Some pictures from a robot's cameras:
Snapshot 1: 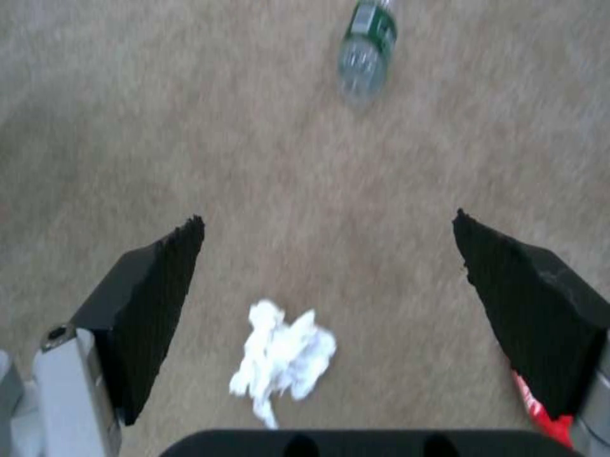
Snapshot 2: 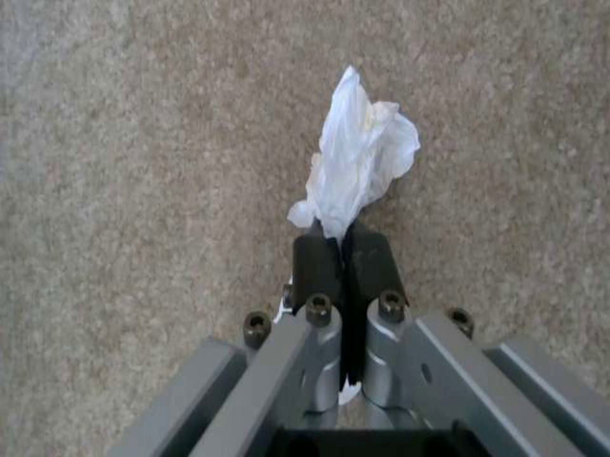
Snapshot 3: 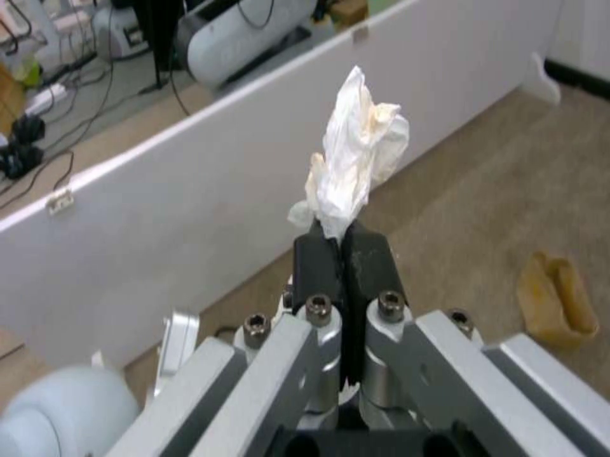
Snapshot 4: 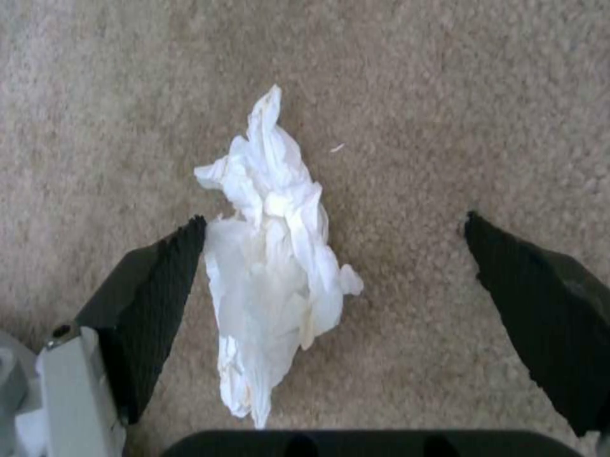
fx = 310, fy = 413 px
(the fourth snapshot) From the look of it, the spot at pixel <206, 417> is 17 cm from the camera.
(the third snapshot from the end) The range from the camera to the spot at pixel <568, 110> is 11 cm.
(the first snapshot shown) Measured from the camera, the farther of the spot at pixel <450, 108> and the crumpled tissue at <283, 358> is the spot at pixel <450, 108>.
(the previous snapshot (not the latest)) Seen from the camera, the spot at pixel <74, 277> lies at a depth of 65 cm.
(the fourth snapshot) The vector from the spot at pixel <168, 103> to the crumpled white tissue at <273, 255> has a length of 11 cm.
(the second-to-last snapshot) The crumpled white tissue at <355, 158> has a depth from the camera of 13 cm.
